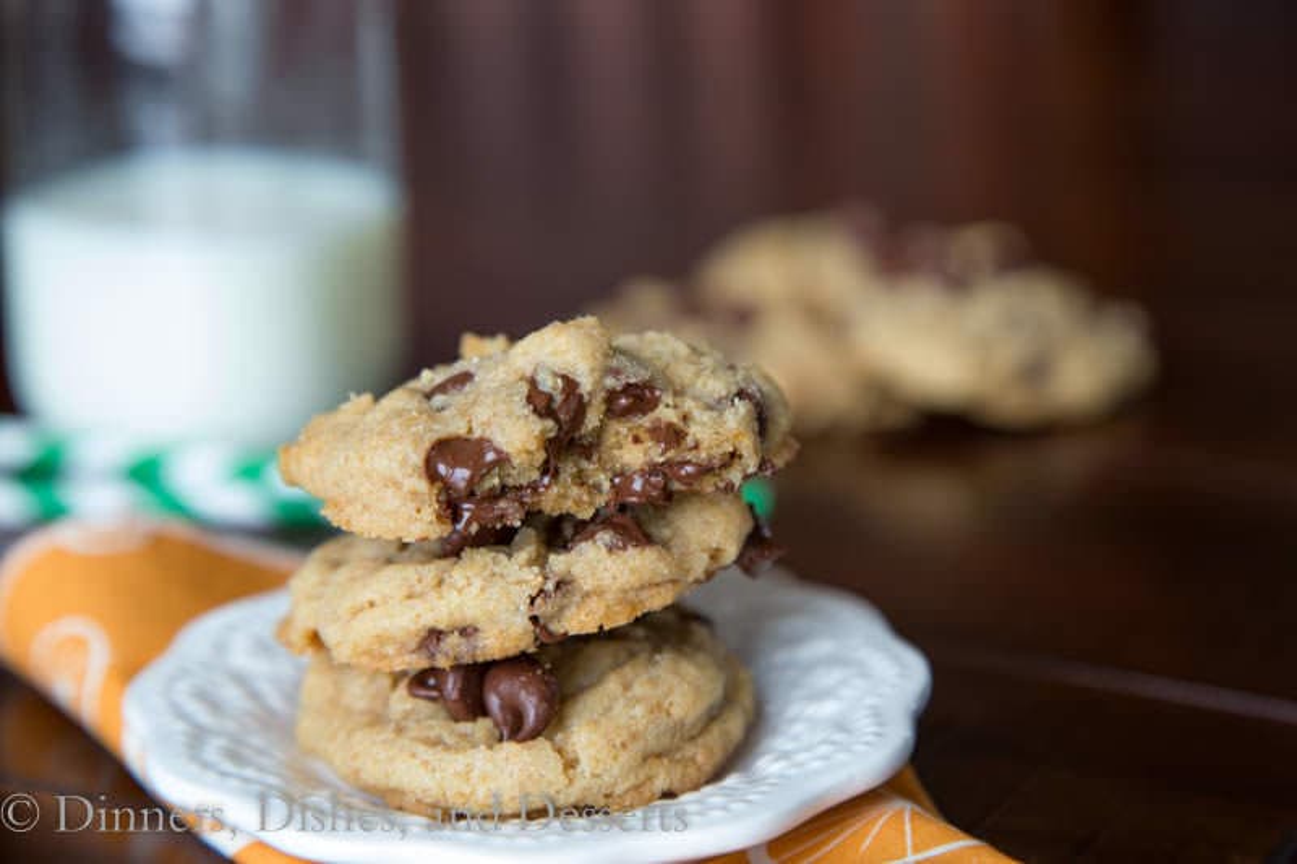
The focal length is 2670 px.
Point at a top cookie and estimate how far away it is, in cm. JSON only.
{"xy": [542, 435], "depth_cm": 34.7}
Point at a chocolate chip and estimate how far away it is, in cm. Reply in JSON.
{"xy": [657, 482], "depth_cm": 35.4}
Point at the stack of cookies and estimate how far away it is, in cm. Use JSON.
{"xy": [532, 571], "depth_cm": 35.3}
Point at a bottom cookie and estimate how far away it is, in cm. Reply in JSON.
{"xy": [582, 752], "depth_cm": 36.1}
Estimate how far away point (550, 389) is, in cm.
35.3
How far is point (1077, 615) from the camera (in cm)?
49.2
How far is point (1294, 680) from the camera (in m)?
0.452
